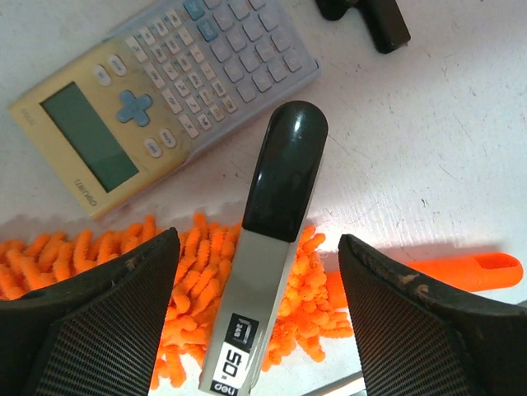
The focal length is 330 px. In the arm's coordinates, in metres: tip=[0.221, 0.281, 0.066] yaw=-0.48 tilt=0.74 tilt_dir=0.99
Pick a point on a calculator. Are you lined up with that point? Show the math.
Calculator: pixel (185, 72)
Where the gripper would land, going straight down: (259, 239)
Offset right in the picture ≈ -0.038 m
Offset up in the picture ≈ 0.084 m
Picture right, in the arm's axes = (cos(yaw), sin(yaw)) = (cos(-0.48), sin(-0.48)) = (0.887, -0.462)
Picture up, in the arm's axes = (-sin(yaw), cos(yaw)) = (0.462, 0.887)
Move = offset right · picture right + offset up · picture up = -0.038 · (0.887, -0.462) + 0.084 · (0.462, 0.887) = (0.005, 0.092) m
New position = tip + move = (0.221, 0.281) + (0.005, 0.092) = (0.226, 0.373) m
Distance to move = √(0.005² + 0.092²) = 0.092 m
Lined up (within 0.02 m)? 0.092 ≥ 0.02, so no
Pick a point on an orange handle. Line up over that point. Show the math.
Orange handle: pixel (480, 272)
Where the gripper would land, going straight down: (259, 239)
Offset right in the picture ≈ 0.150 m
Offset up in the picture ≈ -0.035 m
Picture right, in the arm's axes = (cos(yaw), sin(yaw)) = (cos(-0.48), sin(-0.48)) = (0.887, -0.462)
Picture up, in the arm's axes = (-sin(yaw), cos(yaw)) = (0.462, 0.887)
Move = offset right · picture right + offset up · picture up = 0.150 · (0.887, -0.462) + (-0.035) · (0.462, 0.887) = (0.117, -0.100) m
New position = tip + move = (0.221, 0.281) + (0.117, -0.100) = (0.338, 0.181) m
Distance to move = √(0.117² + (-0.100)²) = 0.154 m
Lined up to begin with (within 0.02 m)? 0.154 ≥ 0.02, so no
